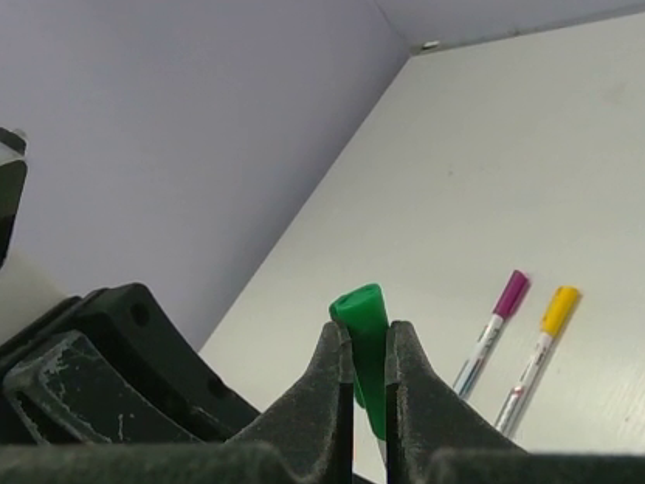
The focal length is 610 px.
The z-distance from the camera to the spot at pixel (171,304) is 76.4 centimetres.
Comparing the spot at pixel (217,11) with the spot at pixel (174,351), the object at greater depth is the spot at pixel (217,11).
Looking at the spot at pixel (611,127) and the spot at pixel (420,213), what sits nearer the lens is the spot at pixel (611,127).
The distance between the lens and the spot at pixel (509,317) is 46.0 centimetres.
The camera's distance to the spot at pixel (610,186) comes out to 47.4 centimetres.
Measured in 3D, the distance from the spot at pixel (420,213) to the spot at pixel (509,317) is 19.1 centimetres.
